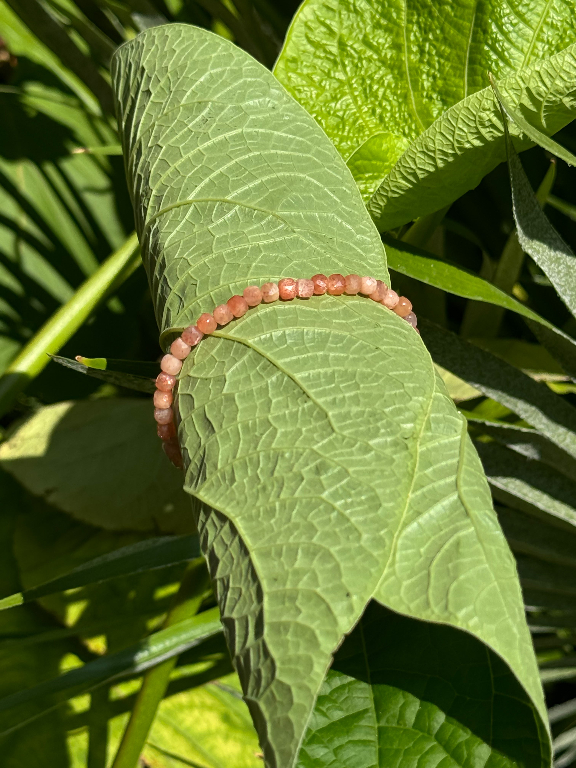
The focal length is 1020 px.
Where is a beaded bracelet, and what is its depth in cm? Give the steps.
Pixel: (241, 309)
Edge pixels: (154, 396), (375, 279)
Size in pixels = sqrt((375 - 154)^2 + (396 - 279)^2) = 250 px
Real size ≈ 5.6 cm
Distance = focal length * real size / size in pixels = 1020 * 5.6 / 250 = 22.8 cm
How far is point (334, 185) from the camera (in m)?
0.242
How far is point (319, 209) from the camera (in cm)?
23.8
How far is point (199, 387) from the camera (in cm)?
22.1
